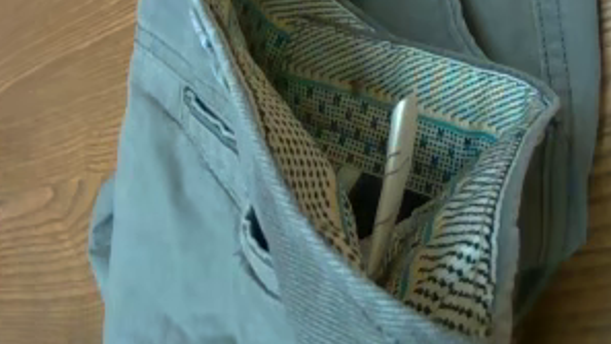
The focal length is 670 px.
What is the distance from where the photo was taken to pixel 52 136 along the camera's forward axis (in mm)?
512

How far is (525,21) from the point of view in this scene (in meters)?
0.263

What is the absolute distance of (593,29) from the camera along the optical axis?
0.808 ft

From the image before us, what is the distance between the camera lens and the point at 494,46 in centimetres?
27.0

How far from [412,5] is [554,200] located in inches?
4.16

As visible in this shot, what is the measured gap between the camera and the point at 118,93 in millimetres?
456

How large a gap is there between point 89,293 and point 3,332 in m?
0.138

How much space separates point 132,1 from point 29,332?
27.6cm

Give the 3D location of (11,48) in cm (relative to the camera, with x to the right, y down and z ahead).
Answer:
(-23.3, -9.8, 55.1)

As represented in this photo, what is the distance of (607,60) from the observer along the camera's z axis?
24.9 centimetres

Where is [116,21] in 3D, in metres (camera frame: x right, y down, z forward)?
(-0.125, -0.100, 0.457)

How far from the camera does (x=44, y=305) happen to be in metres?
0.522

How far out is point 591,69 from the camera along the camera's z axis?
0.247 meters

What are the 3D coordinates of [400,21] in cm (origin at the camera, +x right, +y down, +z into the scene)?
(4.3, -6.7, 29.5)

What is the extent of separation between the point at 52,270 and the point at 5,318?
0.088 meters

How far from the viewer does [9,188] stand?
556 millimetres
